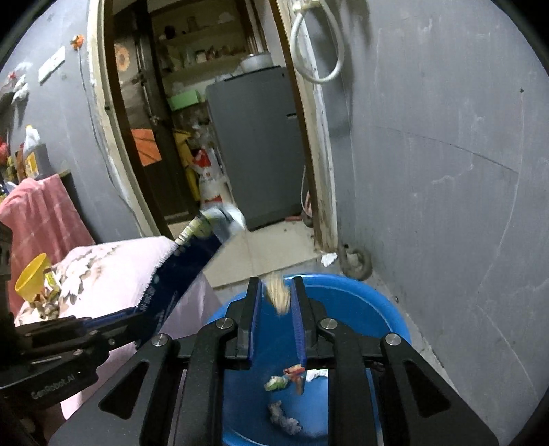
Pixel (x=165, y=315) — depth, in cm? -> It's roughly 14.4 cm from the lens.
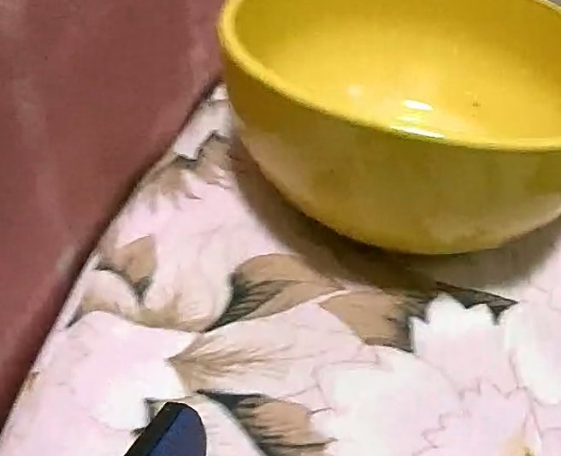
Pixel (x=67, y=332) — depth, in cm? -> It's roughly 13.7 cm from the lens.
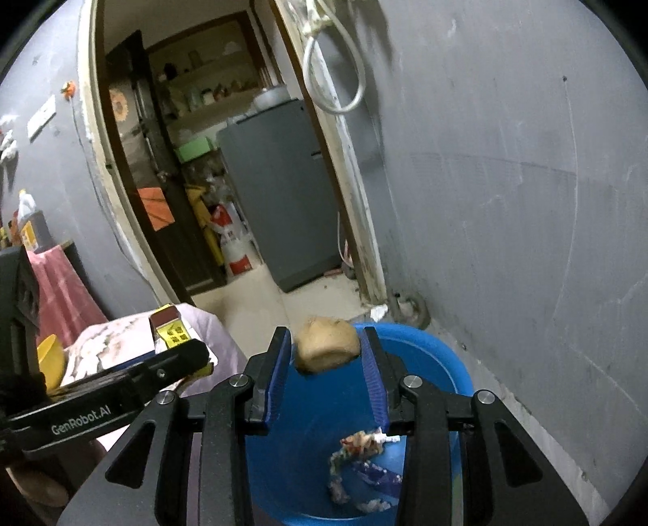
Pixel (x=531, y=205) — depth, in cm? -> It's roughly 29.8 cm from the lens.
